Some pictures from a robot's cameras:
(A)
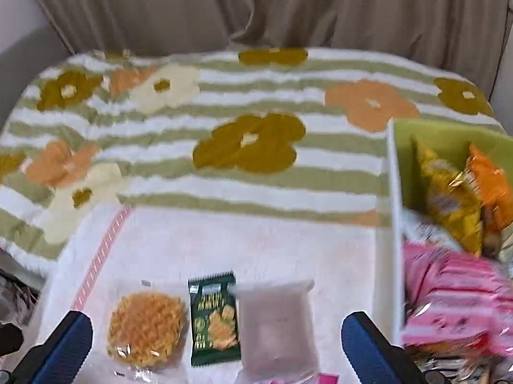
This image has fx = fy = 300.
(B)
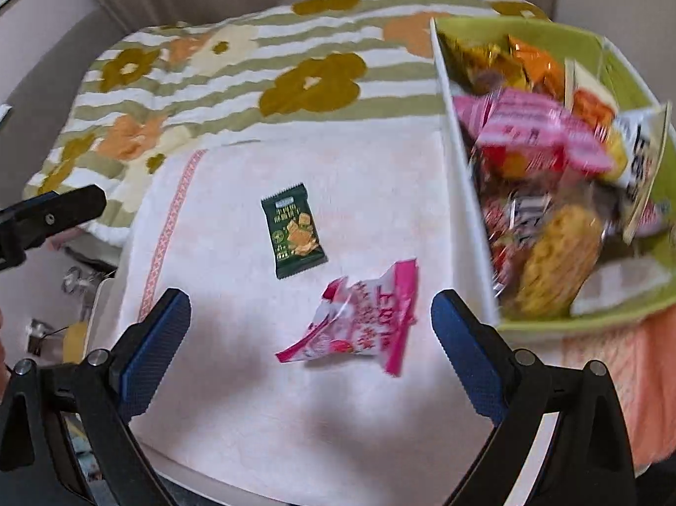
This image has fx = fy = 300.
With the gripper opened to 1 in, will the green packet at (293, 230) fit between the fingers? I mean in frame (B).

nope

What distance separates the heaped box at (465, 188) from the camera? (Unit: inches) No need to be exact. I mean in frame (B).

roughly 6 in

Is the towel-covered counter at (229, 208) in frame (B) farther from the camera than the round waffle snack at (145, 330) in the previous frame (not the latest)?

yep

